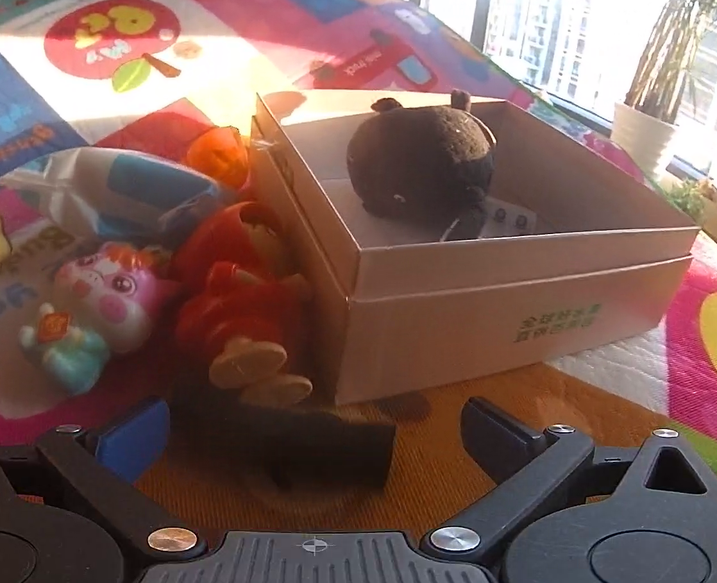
What's the distance to the point at (x=403, y=173) from the camera position?
Answer:
255mm
Compute the norm of the vector from the point at (x=279, y=378) to the point at (x=47, y=467).
Answer:
92mm
Of the point at (x=47, y=467) and the point at (x=279, y=378), which one is farther from the camera?
Answer:
The point at (x=279, y=378)
